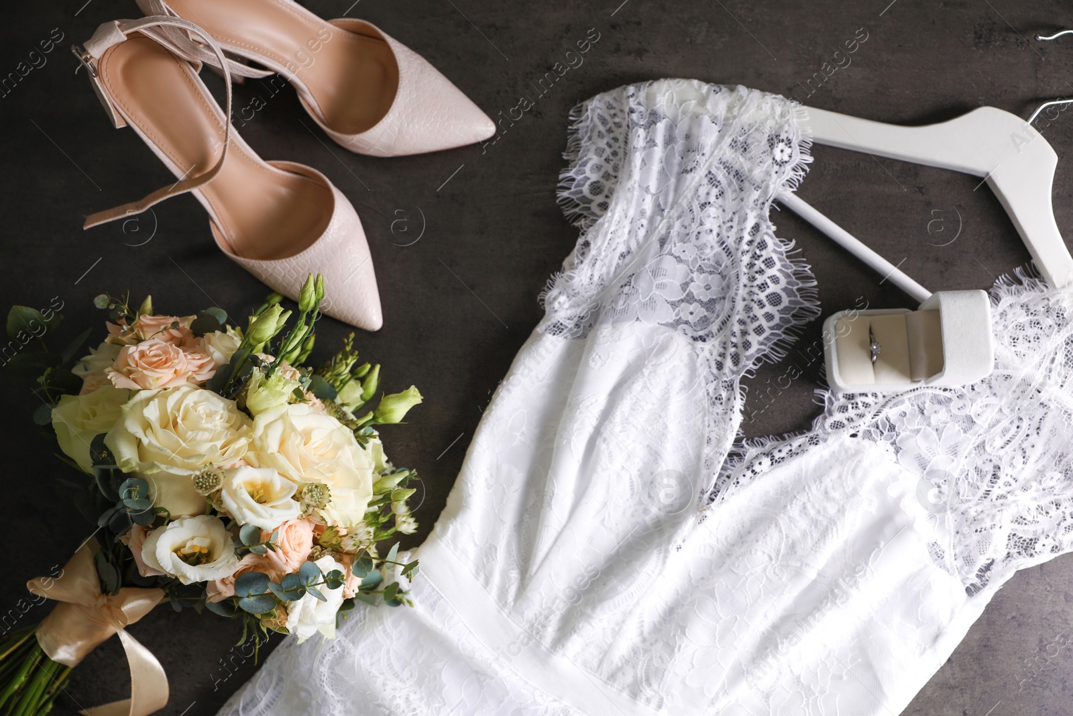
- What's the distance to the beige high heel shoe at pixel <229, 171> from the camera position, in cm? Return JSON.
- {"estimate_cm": 56.9}
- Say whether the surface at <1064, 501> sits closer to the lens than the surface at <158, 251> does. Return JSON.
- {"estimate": true}
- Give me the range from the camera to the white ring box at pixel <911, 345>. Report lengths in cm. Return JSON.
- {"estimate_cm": 51.9}
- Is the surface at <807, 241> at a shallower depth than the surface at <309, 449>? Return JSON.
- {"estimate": false}
